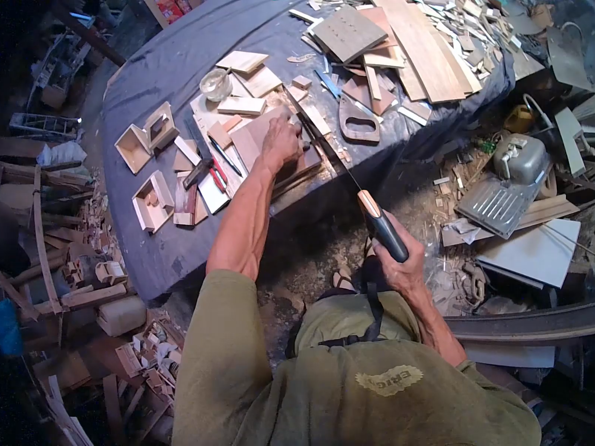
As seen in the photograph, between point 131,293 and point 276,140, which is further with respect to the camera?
point 131,293

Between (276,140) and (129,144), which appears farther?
(129,144)

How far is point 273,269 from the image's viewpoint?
132.2 cm

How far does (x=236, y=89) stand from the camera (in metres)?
0.562

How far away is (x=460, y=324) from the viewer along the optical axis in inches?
39.38

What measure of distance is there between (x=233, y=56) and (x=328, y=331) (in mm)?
831

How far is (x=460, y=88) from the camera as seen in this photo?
468 millimetres

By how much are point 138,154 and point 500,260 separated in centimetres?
180.5

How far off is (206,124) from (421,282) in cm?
63.4

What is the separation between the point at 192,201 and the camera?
54.8cm

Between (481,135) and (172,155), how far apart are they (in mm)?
1915

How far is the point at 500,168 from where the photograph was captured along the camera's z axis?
94.5 cm

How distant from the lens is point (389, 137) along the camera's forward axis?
0.523 metres

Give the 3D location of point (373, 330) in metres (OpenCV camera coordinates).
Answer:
(0.136, 0.201, 0.371)

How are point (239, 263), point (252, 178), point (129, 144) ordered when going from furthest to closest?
1. point (129, 144)
2. point (252, 178)
3. point (239, 263)

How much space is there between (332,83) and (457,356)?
0.701 metres

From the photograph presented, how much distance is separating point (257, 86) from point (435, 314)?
673 mm

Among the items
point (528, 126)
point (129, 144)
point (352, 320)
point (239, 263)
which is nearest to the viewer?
point (239, 263)

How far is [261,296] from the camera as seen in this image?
1.356m

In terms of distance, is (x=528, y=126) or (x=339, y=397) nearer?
(x=339, y=397)

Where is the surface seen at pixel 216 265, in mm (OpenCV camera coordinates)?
(-101, 52, 267)

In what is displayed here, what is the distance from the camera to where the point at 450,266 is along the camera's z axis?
117.8 centimetres

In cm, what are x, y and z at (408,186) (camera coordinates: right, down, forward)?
(66.4, -22.3, 125.2)
